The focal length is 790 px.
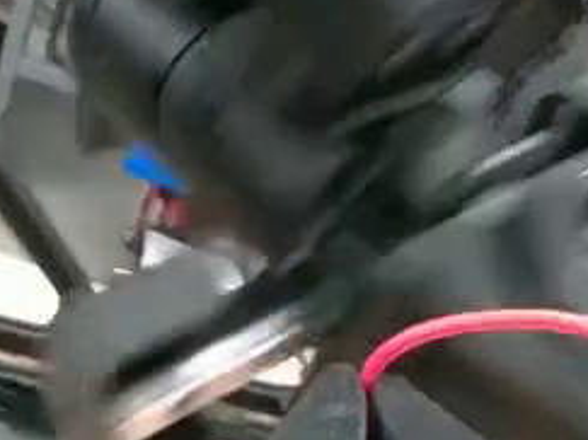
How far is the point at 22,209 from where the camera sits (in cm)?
48.4

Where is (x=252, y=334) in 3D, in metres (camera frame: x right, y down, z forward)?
(-0.009, 0.024, 0.165)

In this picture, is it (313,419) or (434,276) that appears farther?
(434,276)

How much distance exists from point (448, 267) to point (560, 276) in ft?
0.075

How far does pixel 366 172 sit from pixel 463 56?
1.32 inches

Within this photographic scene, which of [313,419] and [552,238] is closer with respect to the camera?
[313,419]

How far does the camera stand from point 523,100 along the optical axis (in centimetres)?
18.3

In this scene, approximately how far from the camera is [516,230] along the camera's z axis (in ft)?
0.543

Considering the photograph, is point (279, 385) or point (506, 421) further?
point (279, 385)

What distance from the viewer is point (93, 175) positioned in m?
2.607

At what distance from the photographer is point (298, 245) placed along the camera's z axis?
0.172m

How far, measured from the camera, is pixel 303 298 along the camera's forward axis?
171 mm

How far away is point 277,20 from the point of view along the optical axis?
176mm

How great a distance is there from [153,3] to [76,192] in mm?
2333

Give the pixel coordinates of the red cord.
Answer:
(482, 322)

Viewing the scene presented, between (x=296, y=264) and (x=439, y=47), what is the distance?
5.5 centimetres

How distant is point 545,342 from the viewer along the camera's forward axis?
0.517ft

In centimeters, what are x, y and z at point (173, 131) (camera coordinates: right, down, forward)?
(-3.0, -2.2, 19.6)
